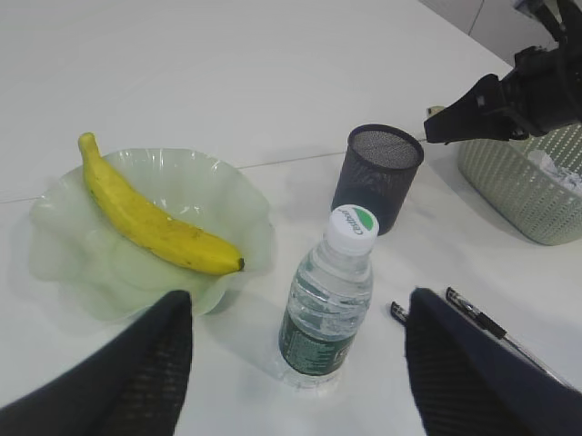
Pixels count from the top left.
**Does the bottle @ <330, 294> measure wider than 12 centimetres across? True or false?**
false

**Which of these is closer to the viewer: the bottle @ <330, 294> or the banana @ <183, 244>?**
The closer one is the bottle.

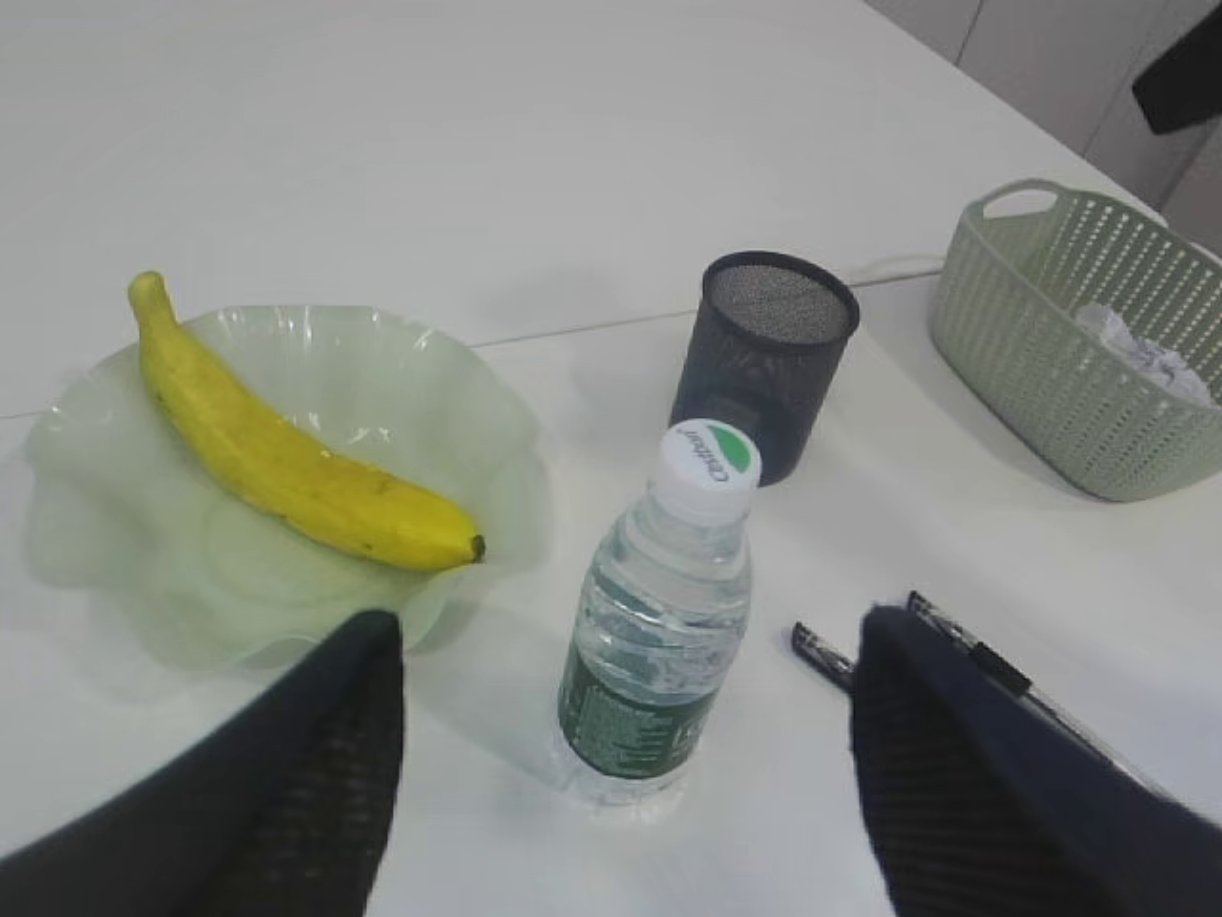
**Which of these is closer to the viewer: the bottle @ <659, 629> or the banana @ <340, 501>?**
The closer one is the bottle.

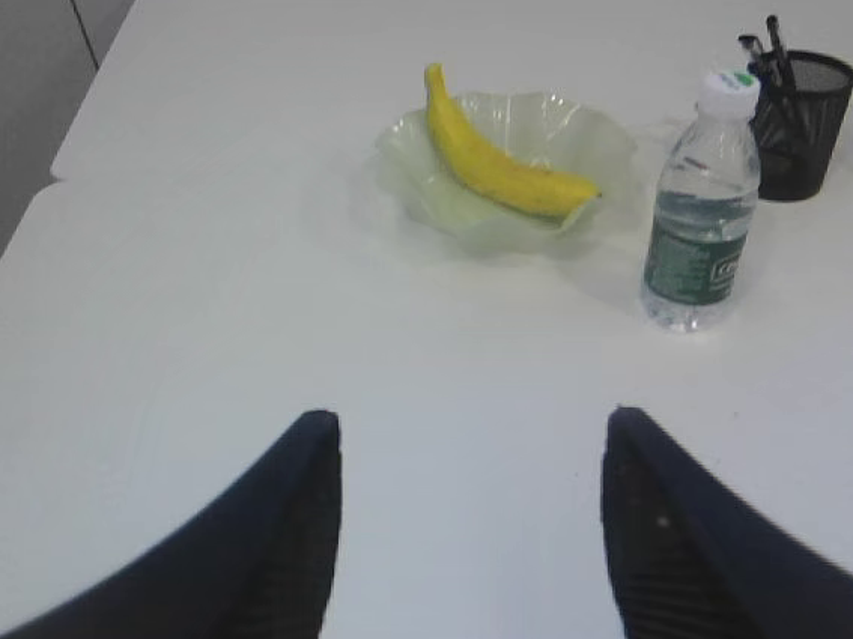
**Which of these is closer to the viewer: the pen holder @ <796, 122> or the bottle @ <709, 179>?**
The closer one is the bottle.

